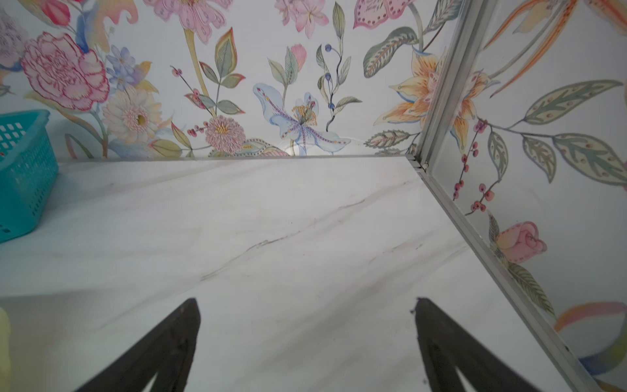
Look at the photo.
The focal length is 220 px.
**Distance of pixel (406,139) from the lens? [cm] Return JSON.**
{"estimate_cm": 52.6}

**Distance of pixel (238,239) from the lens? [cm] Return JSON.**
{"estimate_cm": 31.7}

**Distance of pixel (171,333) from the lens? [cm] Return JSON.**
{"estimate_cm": 7.7}

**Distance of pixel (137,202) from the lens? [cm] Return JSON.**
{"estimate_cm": 37.5}

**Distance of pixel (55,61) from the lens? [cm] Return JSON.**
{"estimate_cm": 41.7}

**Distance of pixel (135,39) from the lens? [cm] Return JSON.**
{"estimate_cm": 40.4}

